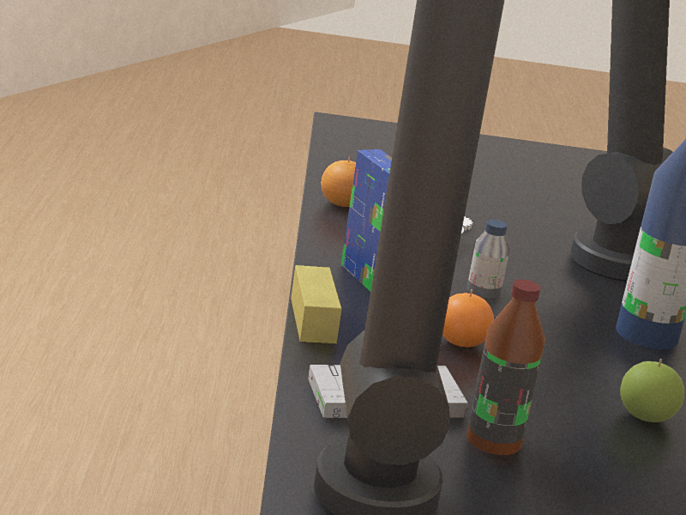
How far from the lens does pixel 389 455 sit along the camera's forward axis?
1.199m

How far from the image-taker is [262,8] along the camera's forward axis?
19.478 feet

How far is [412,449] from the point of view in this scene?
1198 millimetres

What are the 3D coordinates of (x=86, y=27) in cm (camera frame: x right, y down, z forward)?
(-100.4, -90.0, 481.6)

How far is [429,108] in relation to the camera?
3.545 feet

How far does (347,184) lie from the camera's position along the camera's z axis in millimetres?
1988

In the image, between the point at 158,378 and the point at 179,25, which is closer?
the point at 158,378

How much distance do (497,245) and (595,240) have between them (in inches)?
10.36

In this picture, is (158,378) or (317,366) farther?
(158,378)

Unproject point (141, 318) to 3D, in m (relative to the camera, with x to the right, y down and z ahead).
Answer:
(-0.500, 0.153, 3.065)

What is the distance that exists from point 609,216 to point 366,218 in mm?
402

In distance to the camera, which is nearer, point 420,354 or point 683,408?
point 420,354

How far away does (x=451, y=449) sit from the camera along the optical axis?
1.383 meters

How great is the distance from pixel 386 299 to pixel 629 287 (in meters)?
0.642

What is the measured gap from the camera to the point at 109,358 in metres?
2.862

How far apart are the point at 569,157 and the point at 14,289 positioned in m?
1.473

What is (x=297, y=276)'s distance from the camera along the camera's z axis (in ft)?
5.377
